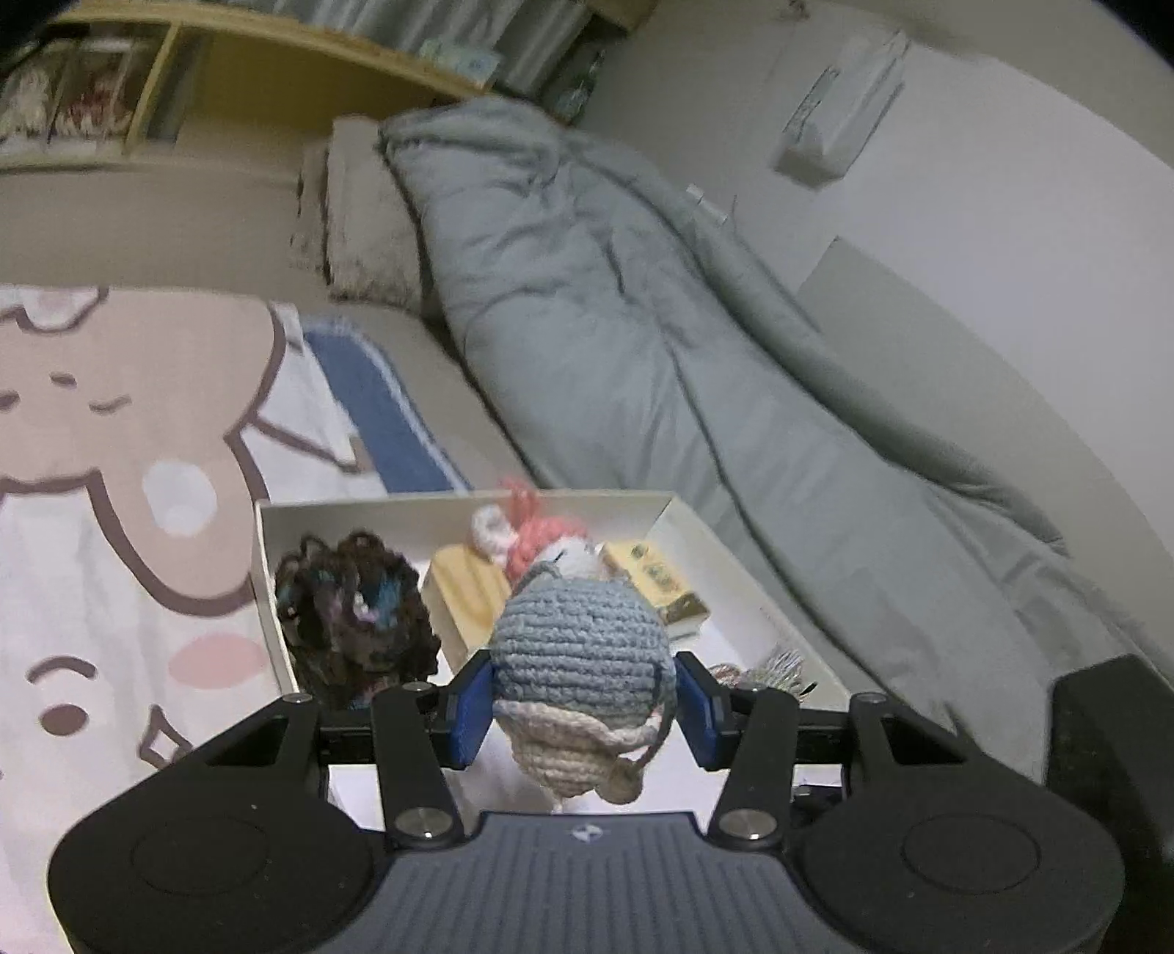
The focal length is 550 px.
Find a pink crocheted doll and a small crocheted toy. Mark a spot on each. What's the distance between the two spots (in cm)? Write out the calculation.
Pink crocheted doll: pixel (519, 538), depth ≈ 31.6 cm
Small crocheted toy: pixel (585, 677), depth ≈ 12.7 cm
Offset across the image ≈ 5.0 cm
Depth offset = 31.6 − 12.7 = 18.9 cm
Straight-line distance = √(offset across the image² + depth offset²) = √(5.0² + 18.9²) = 19.6 cm
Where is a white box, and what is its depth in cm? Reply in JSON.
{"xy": [743, 627], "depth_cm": 39.6}
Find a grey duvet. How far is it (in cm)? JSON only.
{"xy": [629, 343], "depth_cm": 53.7}
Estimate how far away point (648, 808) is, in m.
0.257
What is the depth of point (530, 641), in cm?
13.1
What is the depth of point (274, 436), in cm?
31.1
